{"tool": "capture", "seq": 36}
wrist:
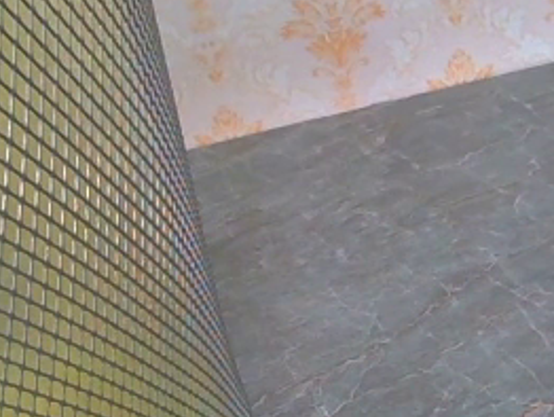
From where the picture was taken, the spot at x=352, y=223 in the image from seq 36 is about 35.9 centimetres away.
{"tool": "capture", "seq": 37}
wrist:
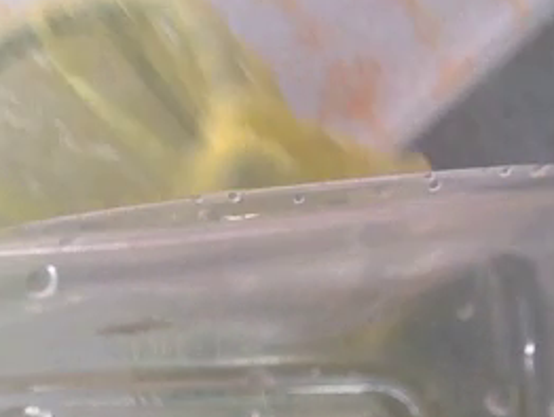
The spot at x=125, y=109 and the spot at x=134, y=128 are 1.0 centimetres apart.
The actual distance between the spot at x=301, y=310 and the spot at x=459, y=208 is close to 1.5 centimetres.
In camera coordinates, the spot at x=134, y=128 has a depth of 35.3 centimetres.
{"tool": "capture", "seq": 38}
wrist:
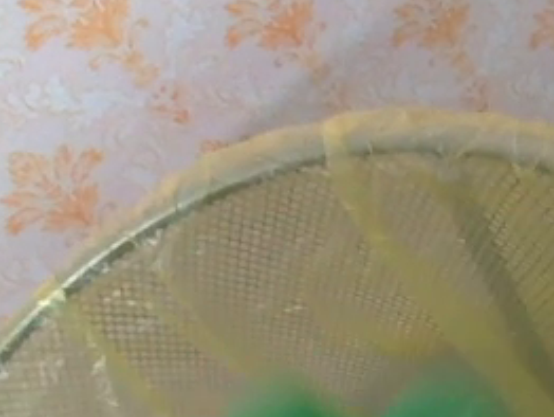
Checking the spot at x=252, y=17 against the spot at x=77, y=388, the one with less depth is the spot at x=77, y=388.
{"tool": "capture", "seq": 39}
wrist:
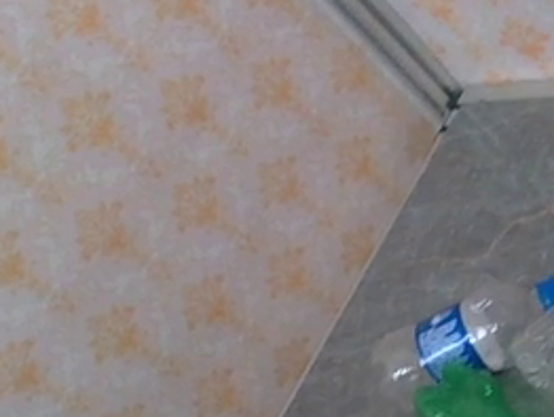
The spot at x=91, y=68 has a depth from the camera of 74.2 centimetres.
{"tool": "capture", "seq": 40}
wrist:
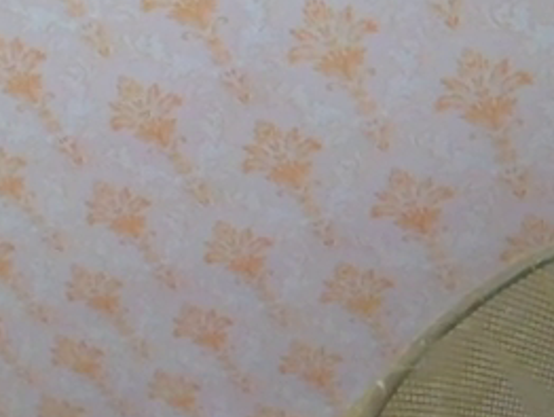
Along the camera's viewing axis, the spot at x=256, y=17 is 51.3 centimetres out.
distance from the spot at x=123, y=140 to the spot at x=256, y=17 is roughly 14.1 centimetres
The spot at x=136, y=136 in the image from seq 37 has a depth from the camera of 35.6 centimetres.
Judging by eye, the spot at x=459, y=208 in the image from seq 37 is 6.4 centimetres from the camera.
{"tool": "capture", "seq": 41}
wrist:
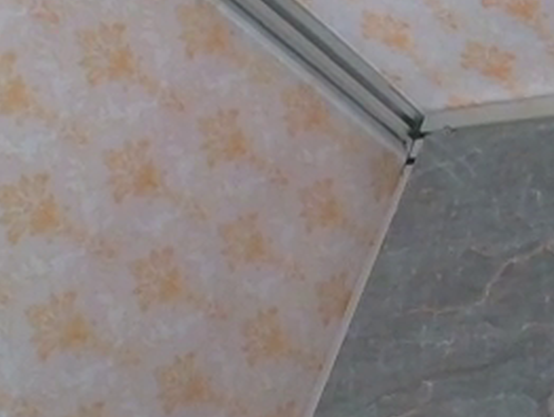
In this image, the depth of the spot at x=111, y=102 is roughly 70.3 centimetres.
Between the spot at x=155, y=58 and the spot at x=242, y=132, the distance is 10.2 centimetres.
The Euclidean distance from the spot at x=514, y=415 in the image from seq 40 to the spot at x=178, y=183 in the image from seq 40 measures 32.0 centimetres.
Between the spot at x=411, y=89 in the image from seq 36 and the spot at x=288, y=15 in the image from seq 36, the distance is 8.6 centimetres.
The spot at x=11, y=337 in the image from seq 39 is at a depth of 71.7 centimetres.
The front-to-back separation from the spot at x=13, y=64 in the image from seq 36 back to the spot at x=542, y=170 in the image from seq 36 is 23.3 centimetres.
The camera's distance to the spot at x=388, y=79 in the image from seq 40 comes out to 51.3 centimetres.
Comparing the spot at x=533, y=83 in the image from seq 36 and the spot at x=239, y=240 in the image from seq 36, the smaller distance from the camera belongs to the spot at x=239, y=240 in the image from seq 36.
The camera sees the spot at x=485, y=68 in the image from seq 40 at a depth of 49.2 centimetres.
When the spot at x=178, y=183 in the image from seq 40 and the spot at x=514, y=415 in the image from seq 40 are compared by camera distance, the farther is the spot at x=178, y=183 in the image from seq 40.
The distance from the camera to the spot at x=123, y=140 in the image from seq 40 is 59.4 centimetres.
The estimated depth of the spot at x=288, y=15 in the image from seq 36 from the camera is 48.1 centimetres.
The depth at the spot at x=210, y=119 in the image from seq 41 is 75.6 centimetres.
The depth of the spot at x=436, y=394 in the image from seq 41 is 62.0 centimetres.
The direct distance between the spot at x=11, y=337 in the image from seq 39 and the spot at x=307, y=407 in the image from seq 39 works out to 26.7 centimetres.
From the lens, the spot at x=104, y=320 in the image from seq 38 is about 26.5 centimetres away.
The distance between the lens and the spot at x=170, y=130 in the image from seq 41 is 73.2 centimetres.
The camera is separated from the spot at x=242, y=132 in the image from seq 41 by 77.3 centimetres.
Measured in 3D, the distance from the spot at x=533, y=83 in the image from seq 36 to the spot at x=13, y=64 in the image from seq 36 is 36.4 centimetres.
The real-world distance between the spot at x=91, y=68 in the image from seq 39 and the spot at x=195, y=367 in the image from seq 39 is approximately 29.0 centimetres.
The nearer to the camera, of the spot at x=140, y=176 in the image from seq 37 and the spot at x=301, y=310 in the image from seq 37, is the spot at x=301, y=310 in the image from seq 37.
